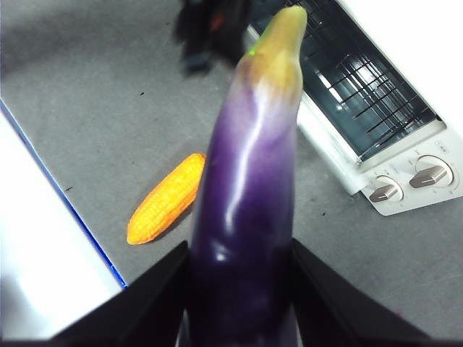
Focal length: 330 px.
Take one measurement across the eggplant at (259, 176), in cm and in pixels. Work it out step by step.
True size ≈ 2.9 cm
Edges: (203, 173), (293, 179)
Size in the image = √((293 - 203)² + (179 - 173)²) = 90 px
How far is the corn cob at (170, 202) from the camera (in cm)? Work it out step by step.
True size ≈ 4.6 cm
Edges: (154, 187), (181, 213)
Size in the image = √((181 - 154)² + (213 - 187)²) = 37 px
Depth = focal length · true size / size in the image = 330 · 4.6 / 37 = 41.0 cm
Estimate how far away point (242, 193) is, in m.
0.10
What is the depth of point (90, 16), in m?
0.48
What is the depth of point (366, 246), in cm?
44.8
